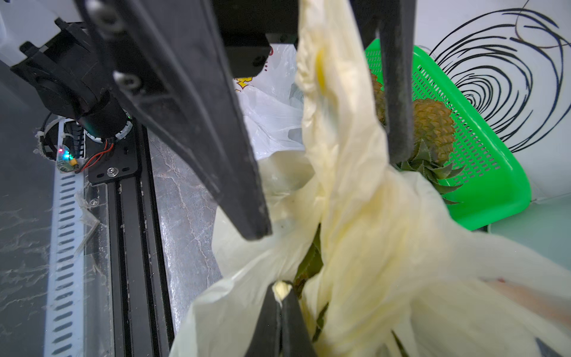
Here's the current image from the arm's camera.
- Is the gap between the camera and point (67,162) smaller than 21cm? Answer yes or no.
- no
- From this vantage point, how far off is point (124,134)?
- I'd say 34.6cm.
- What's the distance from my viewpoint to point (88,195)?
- 30.6cm.
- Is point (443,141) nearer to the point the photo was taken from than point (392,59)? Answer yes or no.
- no
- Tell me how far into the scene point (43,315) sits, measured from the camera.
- That's 24.2cm.
